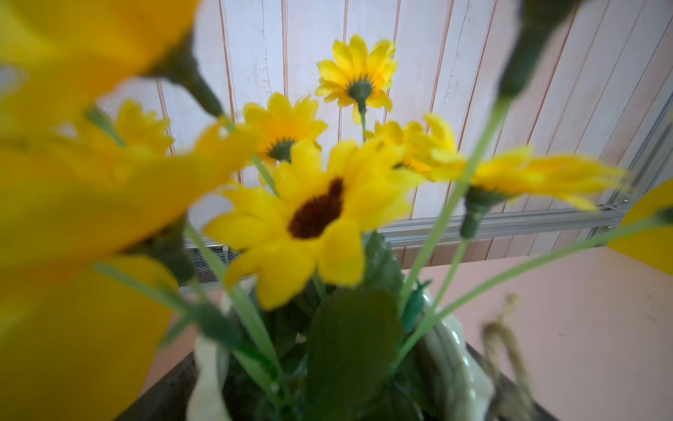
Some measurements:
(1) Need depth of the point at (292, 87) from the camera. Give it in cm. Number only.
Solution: 27.7
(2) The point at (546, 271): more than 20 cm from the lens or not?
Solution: Yes.
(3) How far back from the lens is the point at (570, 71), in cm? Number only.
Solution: 37.3
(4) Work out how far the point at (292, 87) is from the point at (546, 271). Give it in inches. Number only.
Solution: 13.2
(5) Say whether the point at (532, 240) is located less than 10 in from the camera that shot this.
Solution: No.
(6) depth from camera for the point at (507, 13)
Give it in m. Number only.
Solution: 0.316
